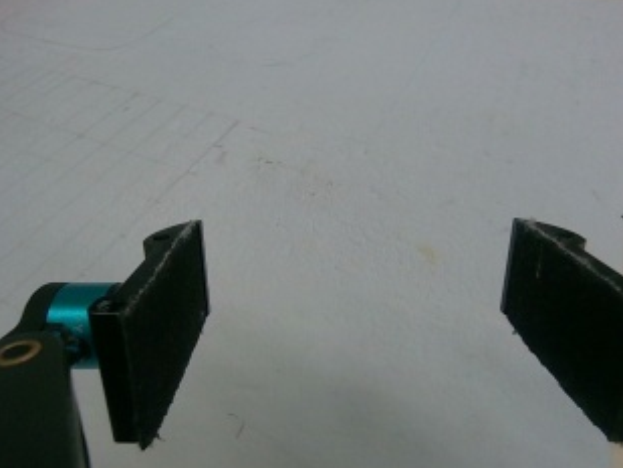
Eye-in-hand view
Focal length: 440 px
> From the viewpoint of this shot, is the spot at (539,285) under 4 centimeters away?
No
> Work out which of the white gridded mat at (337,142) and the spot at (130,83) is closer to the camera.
The white gridded mat at (337,142)
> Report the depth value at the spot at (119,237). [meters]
0.196 meters
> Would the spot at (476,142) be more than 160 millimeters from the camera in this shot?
Yes
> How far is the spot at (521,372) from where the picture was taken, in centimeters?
14.7 centimeters
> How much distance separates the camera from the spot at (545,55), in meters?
0.284 meters
